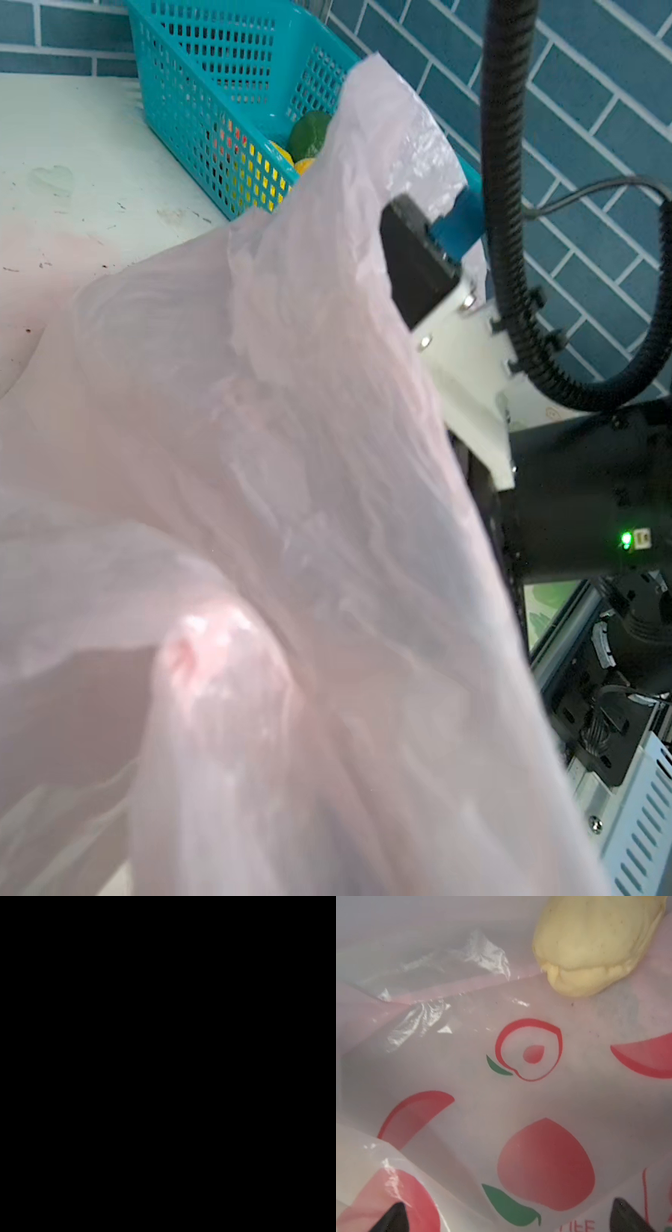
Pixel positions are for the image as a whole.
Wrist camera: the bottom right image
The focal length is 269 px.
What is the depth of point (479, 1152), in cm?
19.5
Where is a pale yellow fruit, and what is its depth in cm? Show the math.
Position in the image: (600, 926)
Opposite edges: (548, 898), (646, 949)
Size in pixels = sqrt((646 - 548)^2 + (949 - 898)^2) = 110 px
True size: about 6.7 cm
Distance = focal length * true size / size in pixels = 269 * 6.7 / 110 = 16.4 cm
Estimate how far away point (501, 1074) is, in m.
0.203
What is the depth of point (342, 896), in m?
0.306
